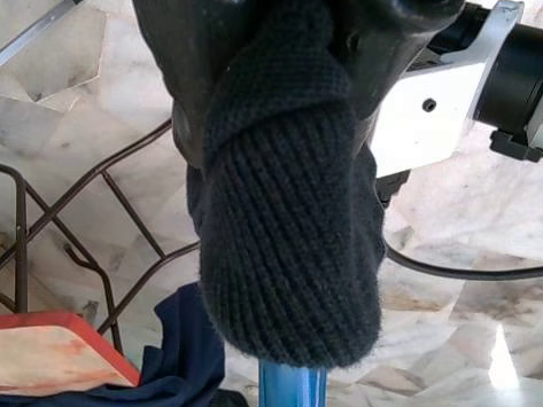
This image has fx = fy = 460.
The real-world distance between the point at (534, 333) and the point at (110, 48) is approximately 153.4 centimeters.
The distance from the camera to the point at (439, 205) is 120.6 centimeters.
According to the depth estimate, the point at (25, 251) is 87.6 centimeters from the camera.
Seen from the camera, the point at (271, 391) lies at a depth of 11.4 centimeters.
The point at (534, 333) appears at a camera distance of 154.0 centimeters.
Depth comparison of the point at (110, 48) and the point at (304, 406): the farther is the point at (110, 48).
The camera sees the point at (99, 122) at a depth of 109.2 centimeters.
